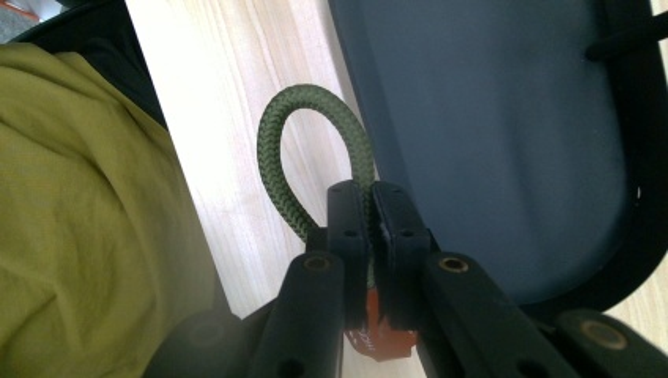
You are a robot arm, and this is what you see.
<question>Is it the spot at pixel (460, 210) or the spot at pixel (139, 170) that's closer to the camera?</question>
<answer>The spot at pixel (460, 210).</answer>
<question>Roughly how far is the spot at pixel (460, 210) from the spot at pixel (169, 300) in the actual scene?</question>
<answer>25.9 centimeters.</answer>
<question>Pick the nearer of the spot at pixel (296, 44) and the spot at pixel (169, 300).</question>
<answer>The spot at pixel (296, 44).</answer>
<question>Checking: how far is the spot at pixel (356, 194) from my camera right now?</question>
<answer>10.0 centimeters.</answer>
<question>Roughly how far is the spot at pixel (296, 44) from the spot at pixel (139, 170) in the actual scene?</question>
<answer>17.4 centimeters.</answer>
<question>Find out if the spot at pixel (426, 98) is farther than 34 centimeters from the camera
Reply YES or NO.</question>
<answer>NO.</answer>
